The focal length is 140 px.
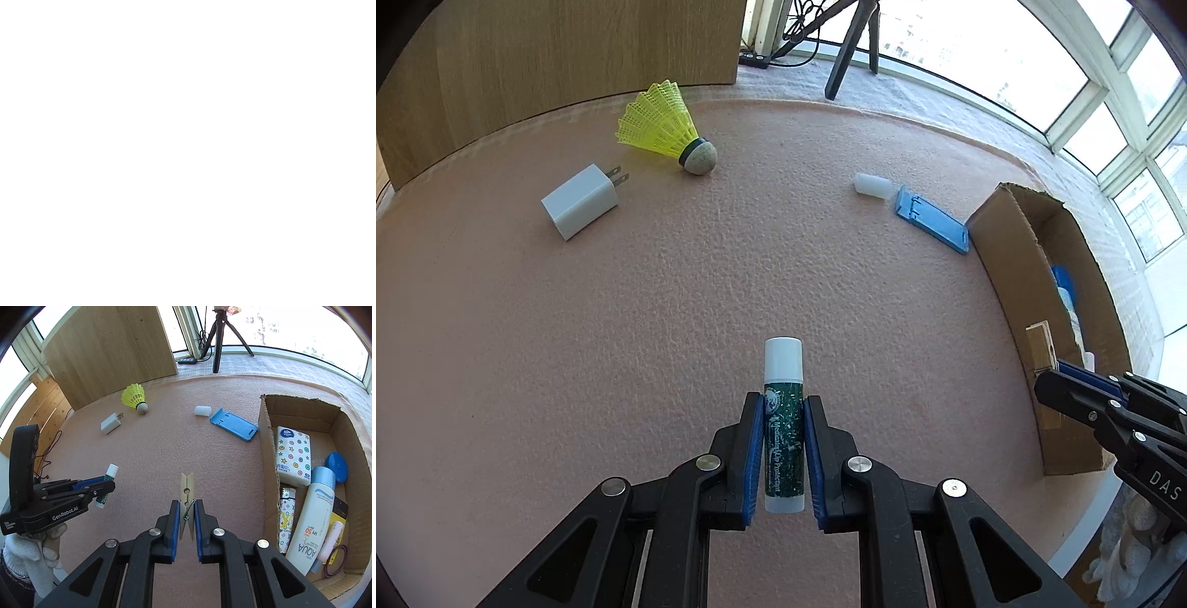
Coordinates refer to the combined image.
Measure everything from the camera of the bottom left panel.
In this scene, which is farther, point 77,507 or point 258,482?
point 258,482

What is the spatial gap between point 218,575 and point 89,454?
1.198 feet

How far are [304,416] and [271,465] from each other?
128 mm

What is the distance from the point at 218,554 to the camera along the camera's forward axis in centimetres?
6.2

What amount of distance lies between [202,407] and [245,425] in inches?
3.41

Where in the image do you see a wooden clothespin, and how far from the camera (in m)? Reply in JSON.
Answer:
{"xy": [187, 492], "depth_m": 0.128}

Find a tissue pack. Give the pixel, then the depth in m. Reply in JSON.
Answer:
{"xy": [294, 457], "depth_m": 0.137}

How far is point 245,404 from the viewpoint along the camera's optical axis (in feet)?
0.78

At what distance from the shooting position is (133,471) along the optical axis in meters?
0.23

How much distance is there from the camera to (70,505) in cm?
10.4

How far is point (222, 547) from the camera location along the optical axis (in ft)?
0.22

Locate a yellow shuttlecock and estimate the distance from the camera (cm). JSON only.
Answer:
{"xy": [136, 398], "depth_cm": 28.6}

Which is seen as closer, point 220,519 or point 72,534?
point 220,519

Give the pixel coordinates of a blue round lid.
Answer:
(336, 466)

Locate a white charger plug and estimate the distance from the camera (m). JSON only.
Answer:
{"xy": [110, 423], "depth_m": 0.294}

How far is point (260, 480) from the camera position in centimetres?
17.5

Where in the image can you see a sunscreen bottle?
(311,521)

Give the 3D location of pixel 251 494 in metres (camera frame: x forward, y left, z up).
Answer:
(0.170, -0.083, -0.036)

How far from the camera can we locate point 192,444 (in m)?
0.23

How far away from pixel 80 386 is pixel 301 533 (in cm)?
75.1

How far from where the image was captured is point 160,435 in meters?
0.26

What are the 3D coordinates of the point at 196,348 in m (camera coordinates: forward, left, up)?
(0.347, -0.030, 0.382)

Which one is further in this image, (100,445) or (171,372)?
(171,372)
